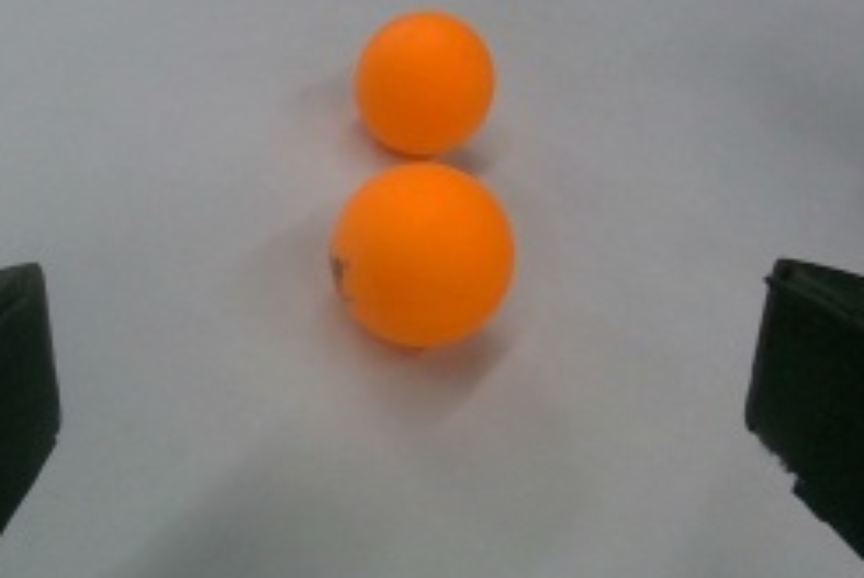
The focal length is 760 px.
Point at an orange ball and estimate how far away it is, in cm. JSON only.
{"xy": [421, 243], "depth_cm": 15.0}
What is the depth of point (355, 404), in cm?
16.2
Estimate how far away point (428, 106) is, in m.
0.204
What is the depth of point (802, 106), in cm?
29.7
